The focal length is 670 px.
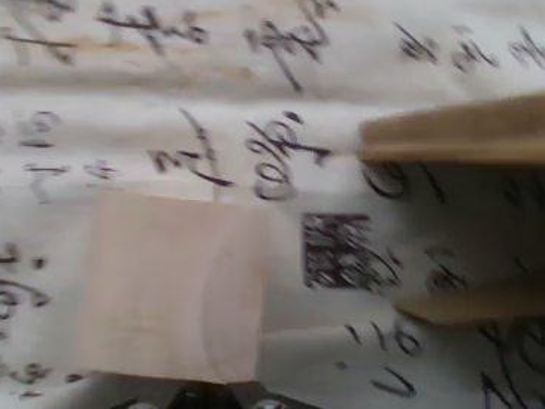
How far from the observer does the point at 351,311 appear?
302 mm

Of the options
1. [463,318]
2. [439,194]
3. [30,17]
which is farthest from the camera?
[439,194]

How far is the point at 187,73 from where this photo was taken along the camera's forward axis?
294 millimetres

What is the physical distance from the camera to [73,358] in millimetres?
284

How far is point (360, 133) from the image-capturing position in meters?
0.304

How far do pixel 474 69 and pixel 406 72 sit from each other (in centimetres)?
2.9

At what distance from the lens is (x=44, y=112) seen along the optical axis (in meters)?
0.285

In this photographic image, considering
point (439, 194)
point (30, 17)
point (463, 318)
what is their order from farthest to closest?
1. point (439, 194)
2. point (30, 17)
3. point (463, 318)

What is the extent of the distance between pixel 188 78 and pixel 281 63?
4.1 cm

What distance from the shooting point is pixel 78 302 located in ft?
0.940

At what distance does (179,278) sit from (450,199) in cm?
15.5

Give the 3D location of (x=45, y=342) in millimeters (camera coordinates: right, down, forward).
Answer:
(-97, 59, 283)

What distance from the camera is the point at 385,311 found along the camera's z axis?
304 mm

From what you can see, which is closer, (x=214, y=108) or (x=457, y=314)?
(x=457, y=314)

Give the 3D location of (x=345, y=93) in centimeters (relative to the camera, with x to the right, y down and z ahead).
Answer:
(3.2, -4.9, 30.3)

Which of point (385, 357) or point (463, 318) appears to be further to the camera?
point (385, 357)

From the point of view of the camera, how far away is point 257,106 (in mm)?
299

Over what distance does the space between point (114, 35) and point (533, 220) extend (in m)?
0.204

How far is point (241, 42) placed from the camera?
0.970 ft

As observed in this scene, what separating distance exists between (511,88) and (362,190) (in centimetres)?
7.9

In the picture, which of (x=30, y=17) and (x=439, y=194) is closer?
(x=30, y=17)

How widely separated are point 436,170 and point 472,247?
0.124 feet

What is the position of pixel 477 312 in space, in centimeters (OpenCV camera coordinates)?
(7.8, 4.2, 26.7)
